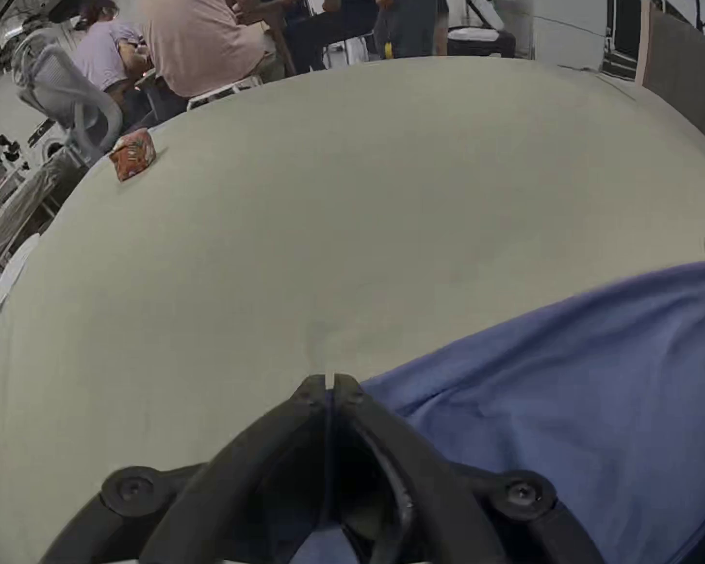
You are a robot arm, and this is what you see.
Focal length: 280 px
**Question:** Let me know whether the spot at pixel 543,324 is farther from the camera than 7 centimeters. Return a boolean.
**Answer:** true

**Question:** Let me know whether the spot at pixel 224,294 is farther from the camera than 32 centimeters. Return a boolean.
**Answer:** false

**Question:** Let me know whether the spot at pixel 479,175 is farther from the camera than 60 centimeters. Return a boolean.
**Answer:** false

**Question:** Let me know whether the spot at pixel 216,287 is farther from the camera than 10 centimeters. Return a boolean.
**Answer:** true

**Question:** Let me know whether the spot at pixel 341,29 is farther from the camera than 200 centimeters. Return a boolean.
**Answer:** false

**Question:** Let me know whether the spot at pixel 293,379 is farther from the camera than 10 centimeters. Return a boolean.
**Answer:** true

